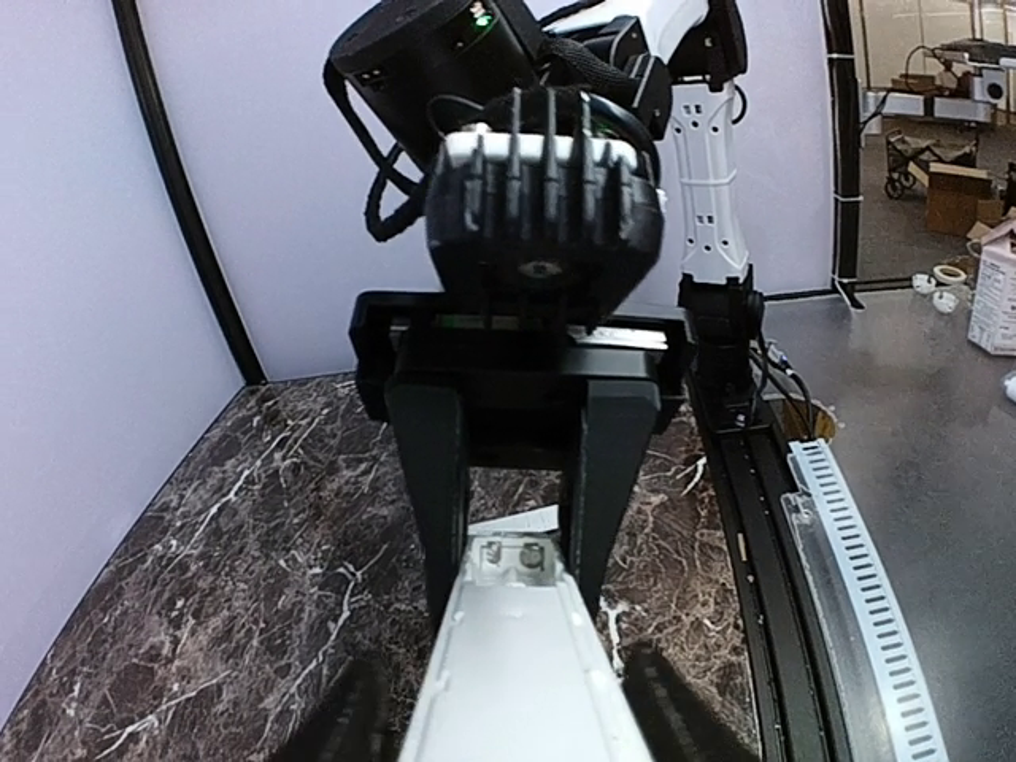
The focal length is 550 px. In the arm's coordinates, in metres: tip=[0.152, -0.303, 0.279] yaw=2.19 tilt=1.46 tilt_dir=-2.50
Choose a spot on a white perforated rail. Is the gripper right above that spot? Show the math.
White perforated rail: at (908, 707)
Going straight down, the gripper lands at: (507, 671)
Gap right in the picture ≈ 0.220 m
Gap up in the picture ≈ 0.048 m (measured parallel to the ground, though from here the point appears below the landing spot)
Picture right, in the arm's axes = (cos(yaw), sin(yaw)) = (cos(2.19), sin(2.19)) = (-0.580, 0.814)
Picture up, in the arm's axes = (-sin(yaw), cos(yaw)) = (-0.814, -0.580)
Move = gap right × picture right + gap up × picture up = 0.220 × (-0.580, 0.814) + 0.048 × (-0.814, -0.580) = (-0.167, 0.151) m
Target = tip + move = (0.152, -0.303) + (-0.167, 0.151) = (-0.015, -0.152) m
Distance to move = √((-0.167)² + 0.151²) = 0.225 m
Lined up (within 0.02 m)? 0.225 ≥ 0.02, so no
